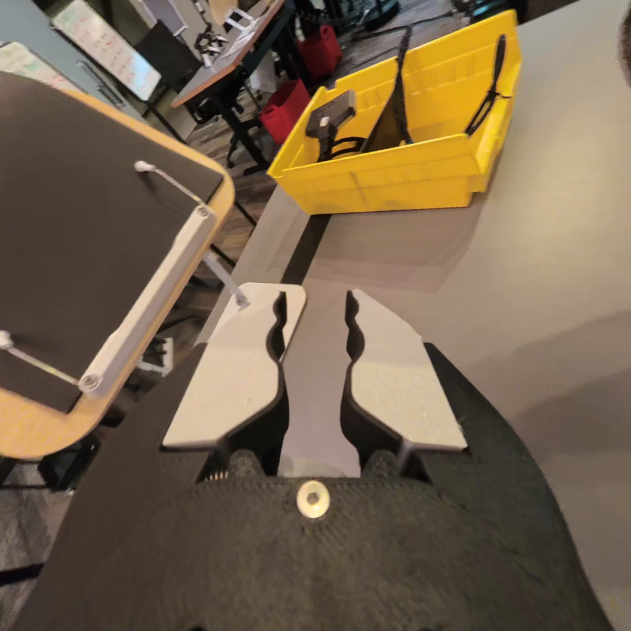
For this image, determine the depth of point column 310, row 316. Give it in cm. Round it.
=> 38cm
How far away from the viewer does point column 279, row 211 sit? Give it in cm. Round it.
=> 55cm
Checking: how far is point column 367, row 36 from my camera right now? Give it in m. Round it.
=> 2.72m
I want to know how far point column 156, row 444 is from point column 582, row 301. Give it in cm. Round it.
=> 33cm
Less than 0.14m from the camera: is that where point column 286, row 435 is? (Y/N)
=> N
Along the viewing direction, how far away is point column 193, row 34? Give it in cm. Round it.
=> 358cm
